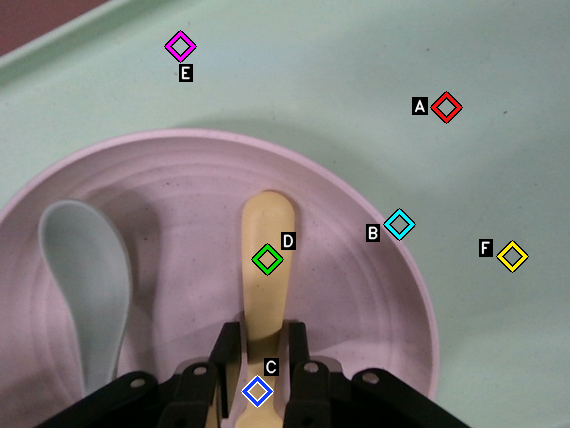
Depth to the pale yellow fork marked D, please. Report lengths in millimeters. approximately 144 millimeters
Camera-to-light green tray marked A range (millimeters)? approximately 142 millimeters
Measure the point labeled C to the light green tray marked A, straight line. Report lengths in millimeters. approximately 151 millimeters
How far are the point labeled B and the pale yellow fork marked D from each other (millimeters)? approximately 61 millimeters
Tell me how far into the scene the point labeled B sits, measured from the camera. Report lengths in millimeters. approximately 153 millimeters
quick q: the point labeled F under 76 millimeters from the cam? no
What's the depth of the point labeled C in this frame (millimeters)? approximately 160 millimeters
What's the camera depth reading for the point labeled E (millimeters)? approximately 141 millimeters
